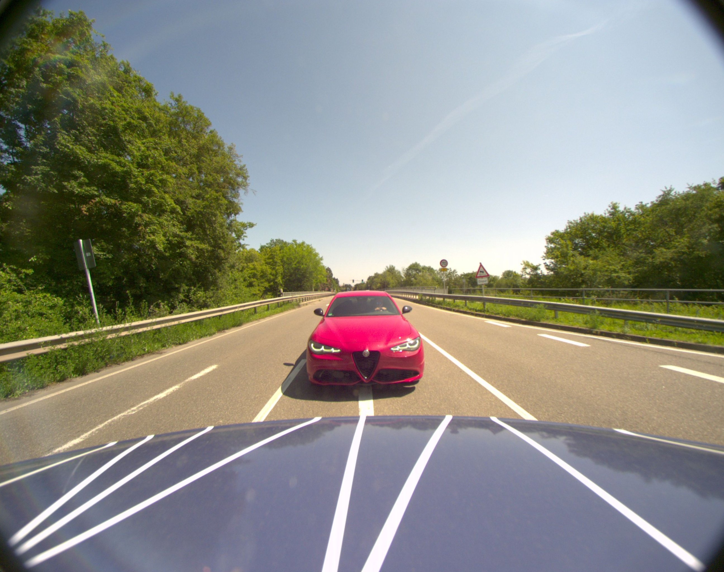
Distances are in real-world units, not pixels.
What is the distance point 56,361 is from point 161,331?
229 centimetres

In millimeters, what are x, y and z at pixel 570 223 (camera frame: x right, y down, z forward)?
(22552, -7092, 27688)

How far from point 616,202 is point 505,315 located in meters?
26.4

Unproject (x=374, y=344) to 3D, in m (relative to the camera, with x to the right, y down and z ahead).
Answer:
(0.17, 0.82, 3.76)

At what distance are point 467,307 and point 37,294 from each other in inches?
692

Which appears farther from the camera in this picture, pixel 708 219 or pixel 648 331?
pixel 708 219

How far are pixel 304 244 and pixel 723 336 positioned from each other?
73223 mm

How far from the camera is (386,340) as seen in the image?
3.85 m

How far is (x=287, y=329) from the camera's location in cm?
1053

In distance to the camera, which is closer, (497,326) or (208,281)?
(497,326)

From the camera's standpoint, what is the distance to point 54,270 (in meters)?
7.81

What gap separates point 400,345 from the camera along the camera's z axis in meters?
3.80

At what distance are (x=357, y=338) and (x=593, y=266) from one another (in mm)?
24695

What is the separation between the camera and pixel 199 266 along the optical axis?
14509mm

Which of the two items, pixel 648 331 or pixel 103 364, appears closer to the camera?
pixel 103 364

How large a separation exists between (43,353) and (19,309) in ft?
7.70

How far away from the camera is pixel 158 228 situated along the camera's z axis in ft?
26.6

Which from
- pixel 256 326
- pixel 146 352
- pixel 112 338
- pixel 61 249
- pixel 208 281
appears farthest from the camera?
pixel 208 281

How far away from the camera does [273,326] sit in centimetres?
1154

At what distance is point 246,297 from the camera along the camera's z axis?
17214mm

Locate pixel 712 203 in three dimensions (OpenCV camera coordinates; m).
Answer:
(21.95, -5.39, 15.99)

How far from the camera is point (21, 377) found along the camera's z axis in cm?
429

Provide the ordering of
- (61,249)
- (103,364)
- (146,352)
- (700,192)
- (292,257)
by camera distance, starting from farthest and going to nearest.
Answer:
(292,257)
(700,192)
(61,249)
(146,352)
(103,364)
